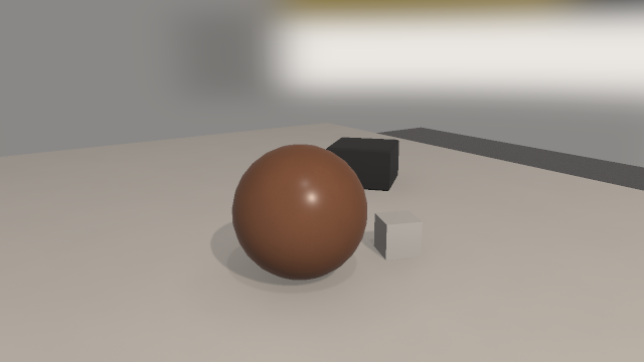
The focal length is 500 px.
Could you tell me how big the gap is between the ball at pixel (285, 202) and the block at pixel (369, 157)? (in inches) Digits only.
5.0
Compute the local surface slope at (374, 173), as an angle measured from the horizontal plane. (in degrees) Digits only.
90
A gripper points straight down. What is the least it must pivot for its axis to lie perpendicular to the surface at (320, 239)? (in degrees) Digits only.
87
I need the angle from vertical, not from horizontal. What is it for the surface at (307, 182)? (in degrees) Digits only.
40
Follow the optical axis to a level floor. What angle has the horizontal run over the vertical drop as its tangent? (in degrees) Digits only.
75
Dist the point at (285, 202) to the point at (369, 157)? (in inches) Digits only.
7.5
